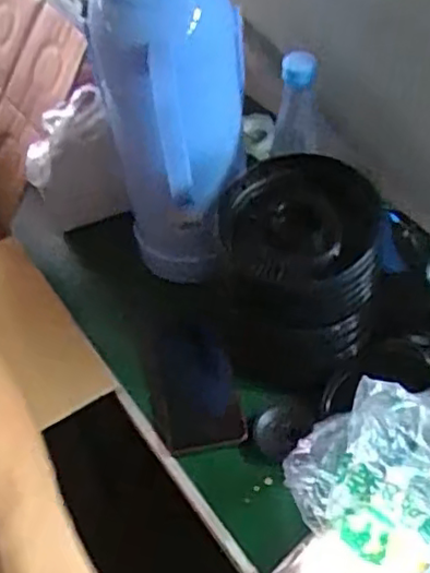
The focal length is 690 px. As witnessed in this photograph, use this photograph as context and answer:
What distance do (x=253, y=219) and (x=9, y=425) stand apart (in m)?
0.287

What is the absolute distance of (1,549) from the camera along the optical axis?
0.390 m

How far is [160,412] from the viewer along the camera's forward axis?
31.67 inches

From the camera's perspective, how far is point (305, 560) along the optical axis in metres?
0.506

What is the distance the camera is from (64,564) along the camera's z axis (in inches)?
15.43

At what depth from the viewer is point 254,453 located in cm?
62.2

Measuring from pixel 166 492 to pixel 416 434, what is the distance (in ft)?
0.772

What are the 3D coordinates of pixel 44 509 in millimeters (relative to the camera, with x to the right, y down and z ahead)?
(-100, 131, 404)

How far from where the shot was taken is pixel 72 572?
391mm

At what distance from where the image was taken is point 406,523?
496 millimetres

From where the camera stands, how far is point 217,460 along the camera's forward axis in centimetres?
63.3

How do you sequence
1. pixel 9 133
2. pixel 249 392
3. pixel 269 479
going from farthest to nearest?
pixel 9 133 → pixel 249 392 → pixel 269 479

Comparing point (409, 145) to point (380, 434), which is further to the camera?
point (409, 145)

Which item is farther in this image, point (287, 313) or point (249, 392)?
point (249, 392)

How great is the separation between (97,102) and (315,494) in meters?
0.425

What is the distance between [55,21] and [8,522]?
52.9 cm

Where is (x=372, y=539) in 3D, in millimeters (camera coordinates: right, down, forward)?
(117, 188, 490)

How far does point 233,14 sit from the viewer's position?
61.2 centimetres

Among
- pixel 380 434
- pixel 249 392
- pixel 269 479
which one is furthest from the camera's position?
pixel 249 392

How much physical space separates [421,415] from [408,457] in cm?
3.7

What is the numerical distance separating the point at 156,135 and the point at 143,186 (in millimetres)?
103

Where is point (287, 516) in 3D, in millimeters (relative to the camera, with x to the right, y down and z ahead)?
(63, 202, 586)

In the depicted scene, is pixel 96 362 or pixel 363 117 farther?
pixel 363 117
